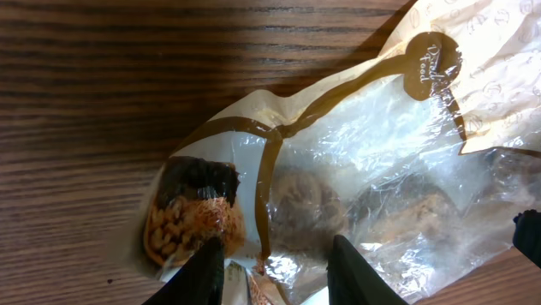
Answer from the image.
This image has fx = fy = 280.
Which is nearest the camera out of pixel [121, 248] and pixel [202, 37]?
Answer:
Pixel [202, 37] is closest.
How far is pixel [434, 97] from me, looking through this camera? Round it.
Answer:
Around 10 centimetres.
Pixel [244, 36] is how far from the camera? Round it.
Answer:
The depth is 9 centimetres.
